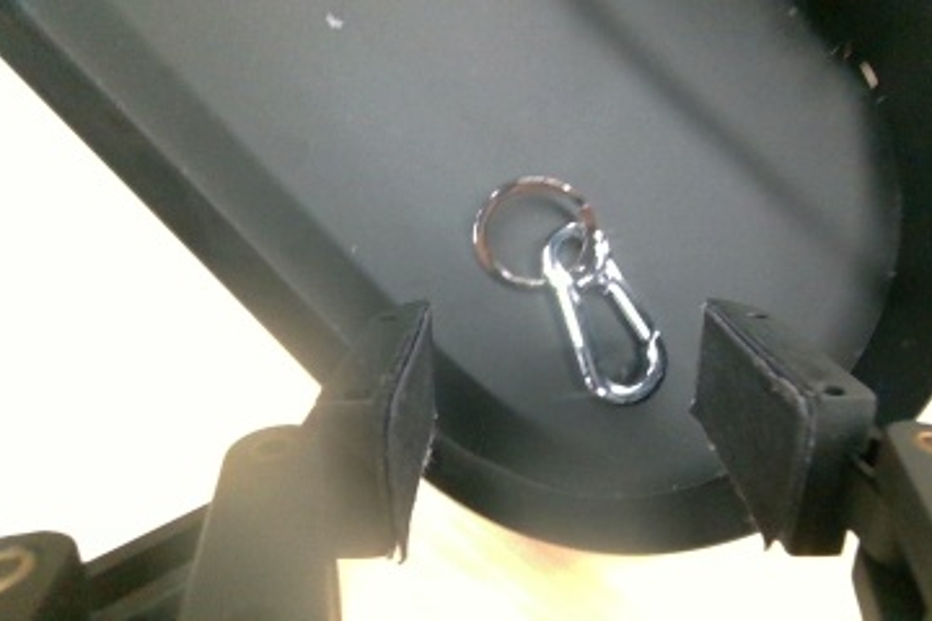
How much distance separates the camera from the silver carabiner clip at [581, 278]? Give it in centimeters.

14.9 cm

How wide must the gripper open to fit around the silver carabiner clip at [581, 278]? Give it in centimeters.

1.9 cm

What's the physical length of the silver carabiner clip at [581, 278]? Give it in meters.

0.051 m

